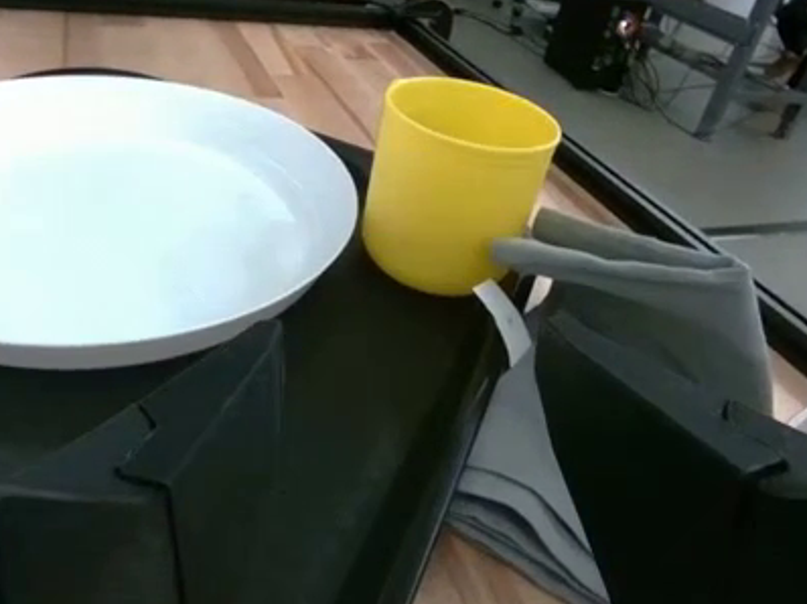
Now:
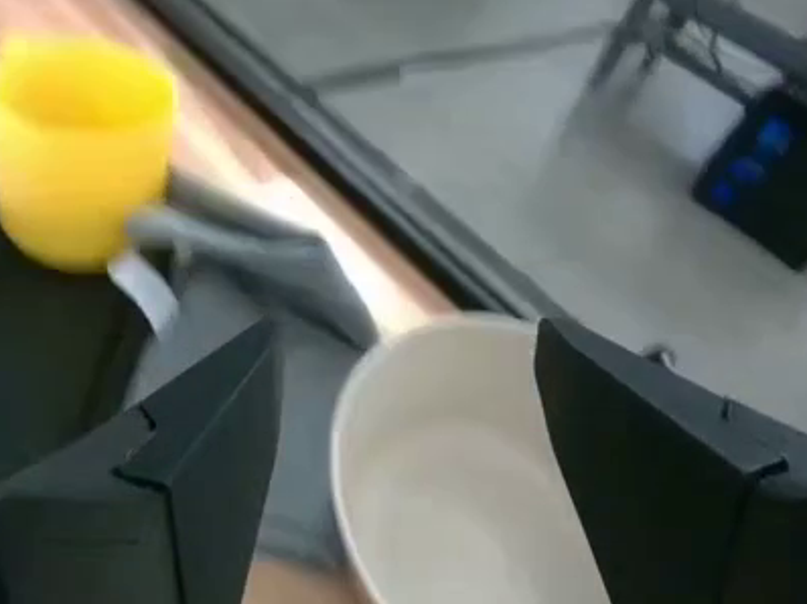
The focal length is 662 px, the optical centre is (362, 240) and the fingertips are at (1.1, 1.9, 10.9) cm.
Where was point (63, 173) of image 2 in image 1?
[439, 190]
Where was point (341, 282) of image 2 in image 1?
[751, 317]
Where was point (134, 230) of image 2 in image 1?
[500, 252]
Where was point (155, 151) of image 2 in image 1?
[533, 174]
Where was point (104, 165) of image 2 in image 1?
[481, 182]
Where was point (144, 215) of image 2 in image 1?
[512, 240]
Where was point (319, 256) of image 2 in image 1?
[732, 277]
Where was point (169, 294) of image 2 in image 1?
[524, 329]
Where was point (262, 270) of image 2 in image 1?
[646, 294]
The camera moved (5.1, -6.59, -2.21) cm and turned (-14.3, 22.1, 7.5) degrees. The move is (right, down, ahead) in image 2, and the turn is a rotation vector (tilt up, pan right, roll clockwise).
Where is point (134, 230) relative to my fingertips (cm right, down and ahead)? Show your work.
In image 1: (500, 252)
Lens distortion: small
With the camera's turn undone = (500, 252) rotated by (14.3, -22.1, -7.5) degrees = (230, 81)
Disparity in y = 81 - 230 = -149 px
Pixels from centre = 81 - 240 = -159 px
Depth = (focal length × move down - pixels from centre × move ahead) / disparity = (662 × (-6.59) - (-159) × (-2.21)) / (-149) = (-4362.58 - 351.39) / (-149) = -4713.97 / (-149) = 31.6 cm
Right of the camera = (x - centre x) × depth / focal length = (134 - 362) × 31.6 / 662 = -10.9 cm
Down from the camera = (y - centre y) × depth / focal length = (230 - 240) × 31.6 / 662 = -0.5 cm
Offset = (right, down, depth) - fingertips = (-10.9, -0.5, 31.6) - (1.1, 1.9, 10.9) = (-12.0, -2.4, 20.7) cm
Is that point where the fingertips would close? no
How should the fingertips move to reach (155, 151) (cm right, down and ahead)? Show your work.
In image 1: (533, 174)
Lens distortion: small
With the camera's turn undone = (533, 174) rotated by (14.3, -22.1, -7.5) degrees = (253, -5)
Disparity in y = -5 - 151 = -156 px
Pixels from centre = -5 - 240 = -245 px
Depth = (focal length × move down - pixels from centre × move ahead) / disparity = (662 × (-6.59) - (-245) × (-2.21)) / (-156) = (-4362.58 - 541.45) / (-156) = -4904.03 / (-156) = 31.4 cm
Right of the camera = (x - centre x) × depth / focal length = (155 - 362) × 31.4 / 662 = -9.8 cm
Down from the camera = (y - centre y) × depth / focal length = (151 - 240) × 31.4 / 662 = -4.2 cm
Offset = (right, down, depth) - fingertips = (-9.8, -4.2, 31.4) - (1.1, 1.9, 10.9) = (-10.9, -6.1, 20.5) cm
Is that point where the fingertips would close? no
